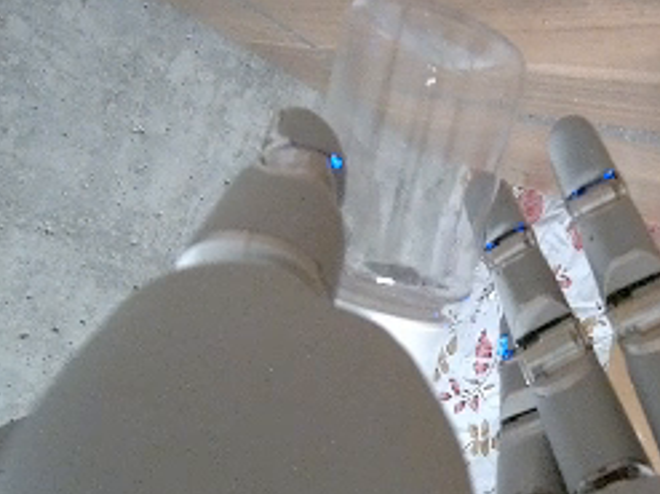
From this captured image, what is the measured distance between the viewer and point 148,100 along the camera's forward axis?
0.801 metres

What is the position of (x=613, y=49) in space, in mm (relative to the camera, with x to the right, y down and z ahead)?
(136, -89, 277)

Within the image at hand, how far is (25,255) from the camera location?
0.785 metres

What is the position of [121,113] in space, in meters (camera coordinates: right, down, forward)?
(-0.219, -0.131, 0.793)

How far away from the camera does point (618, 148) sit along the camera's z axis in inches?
16.20

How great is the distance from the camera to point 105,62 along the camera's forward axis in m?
0.777

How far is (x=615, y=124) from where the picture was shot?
0.368 meters

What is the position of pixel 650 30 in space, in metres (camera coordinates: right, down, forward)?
(0.136, -0.086, 0.242)

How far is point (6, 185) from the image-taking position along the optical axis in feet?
2.512

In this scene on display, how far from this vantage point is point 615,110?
35.1 centimetres

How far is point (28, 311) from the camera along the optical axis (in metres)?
0.797

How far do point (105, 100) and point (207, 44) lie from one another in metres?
0.128

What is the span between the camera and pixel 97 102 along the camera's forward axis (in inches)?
30.74
